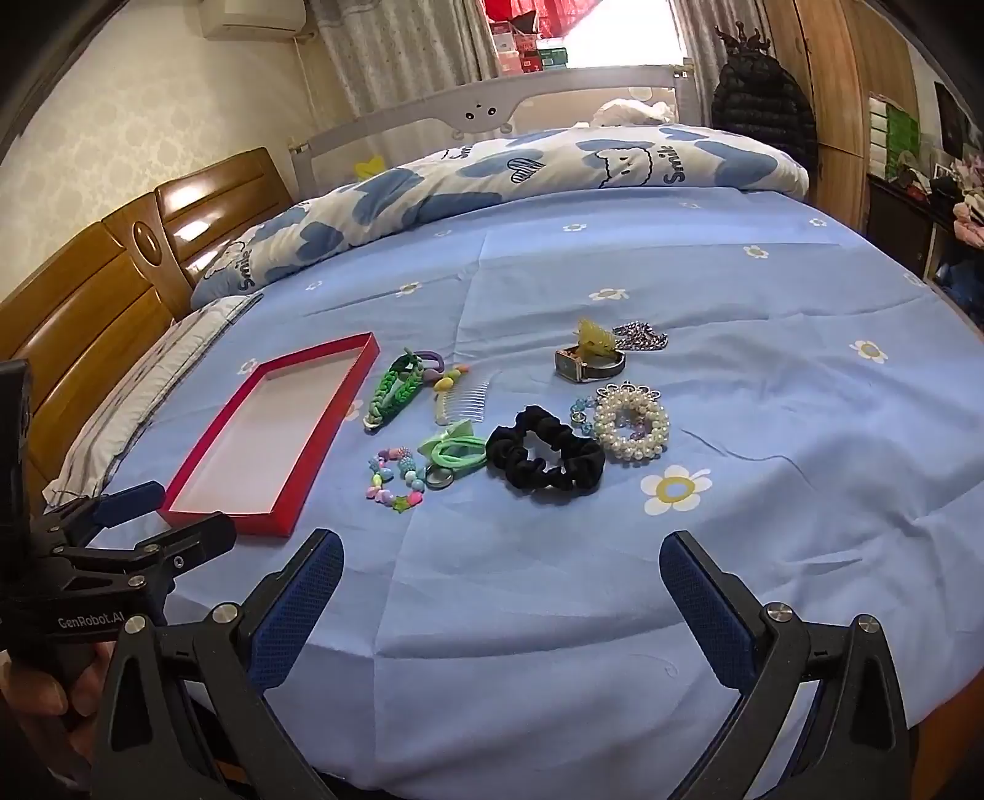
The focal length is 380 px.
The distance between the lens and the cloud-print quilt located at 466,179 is 83.9 cm.
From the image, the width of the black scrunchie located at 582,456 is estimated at 5.4 cm.
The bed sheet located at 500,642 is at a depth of 17.5 cm.
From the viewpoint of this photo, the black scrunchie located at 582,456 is 24.4 cm away.
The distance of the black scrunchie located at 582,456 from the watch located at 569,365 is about 12.2 cm.
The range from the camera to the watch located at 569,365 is 33.9 cm.
